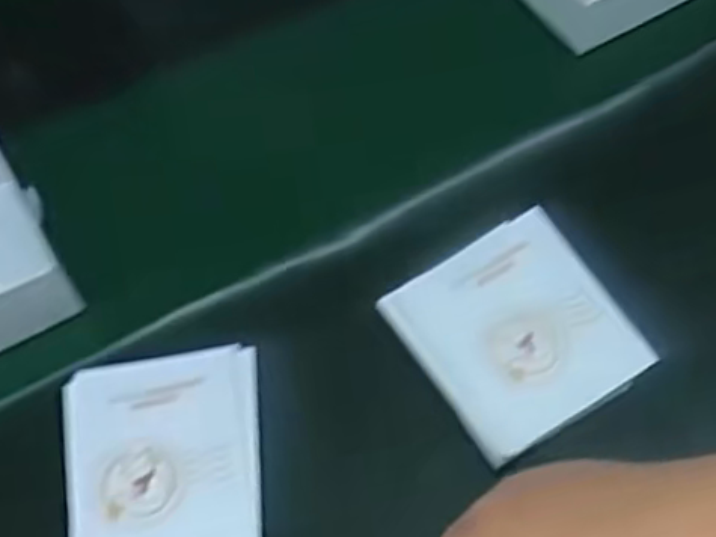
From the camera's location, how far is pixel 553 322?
40.5 centimetres

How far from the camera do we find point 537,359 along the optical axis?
1.311ft

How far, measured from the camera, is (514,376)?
39.9 cm

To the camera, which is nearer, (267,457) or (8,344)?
(267,457)

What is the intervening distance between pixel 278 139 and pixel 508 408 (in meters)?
0.23

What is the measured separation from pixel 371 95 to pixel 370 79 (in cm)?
1.0

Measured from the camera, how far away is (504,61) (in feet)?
1.78

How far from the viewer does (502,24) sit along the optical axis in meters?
0.55

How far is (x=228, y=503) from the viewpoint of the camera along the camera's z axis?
15.94 inches

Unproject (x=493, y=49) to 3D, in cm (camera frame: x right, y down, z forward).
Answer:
(7.8, -12.4, 54.5)

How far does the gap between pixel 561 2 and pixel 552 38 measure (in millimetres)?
20

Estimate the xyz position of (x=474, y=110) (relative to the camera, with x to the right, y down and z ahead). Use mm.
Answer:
(67, -88, 541)

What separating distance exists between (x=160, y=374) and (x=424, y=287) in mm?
122

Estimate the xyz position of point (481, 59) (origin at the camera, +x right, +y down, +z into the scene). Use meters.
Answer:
(0.071, -0.118, 0.546)

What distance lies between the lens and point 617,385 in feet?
1.27

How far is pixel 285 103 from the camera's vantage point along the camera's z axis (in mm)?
558

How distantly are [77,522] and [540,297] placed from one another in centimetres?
21.1

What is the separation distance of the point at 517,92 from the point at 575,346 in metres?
0.19

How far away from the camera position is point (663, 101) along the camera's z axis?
0.49 meters
